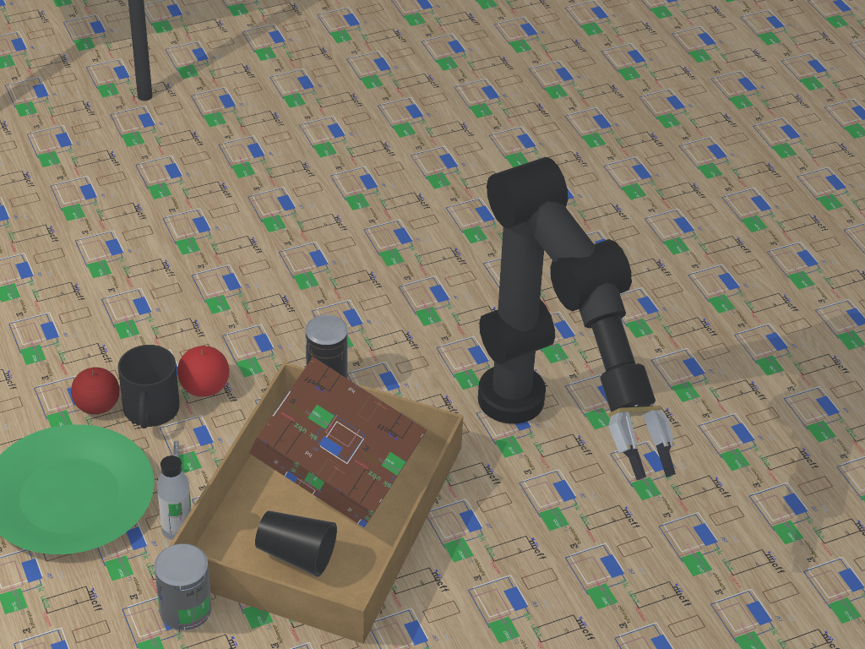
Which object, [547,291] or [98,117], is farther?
[98,117]

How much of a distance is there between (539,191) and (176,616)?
0.787 meters

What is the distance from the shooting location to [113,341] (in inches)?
121.60

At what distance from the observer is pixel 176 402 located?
2.967 m

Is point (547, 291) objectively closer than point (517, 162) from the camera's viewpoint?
Yes

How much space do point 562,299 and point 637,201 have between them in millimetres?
689

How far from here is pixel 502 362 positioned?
288.8 cm

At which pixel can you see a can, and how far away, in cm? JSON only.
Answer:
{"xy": [182, 586], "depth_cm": 260.7}

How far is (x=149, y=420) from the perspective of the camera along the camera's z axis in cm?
293.6

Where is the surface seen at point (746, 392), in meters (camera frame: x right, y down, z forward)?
(0.505, 0.109, 3.049)

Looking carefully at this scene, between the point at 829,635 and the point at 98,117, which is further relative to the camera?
the point at 98,117

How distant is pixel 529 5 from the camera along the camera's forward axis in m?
3.804

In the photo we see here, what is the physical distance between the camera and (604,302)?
268.8cm

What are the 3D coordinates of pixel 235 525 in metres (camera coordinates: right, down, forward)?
(-0.293, 0.298, 2.817)

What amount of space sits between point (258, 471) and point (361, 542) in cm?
20.8

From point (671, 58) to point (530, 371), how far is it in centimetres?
99.9

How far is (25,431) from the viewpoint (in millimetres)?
2943

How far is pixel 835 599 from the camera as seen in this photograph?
2755 millimetres
